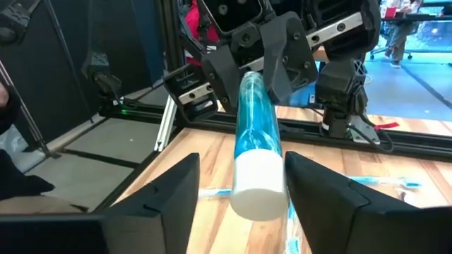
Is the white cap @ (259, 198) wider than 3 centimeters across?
Nope

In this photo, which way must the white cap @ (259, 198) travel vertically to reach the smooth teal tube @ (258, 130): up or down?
Up

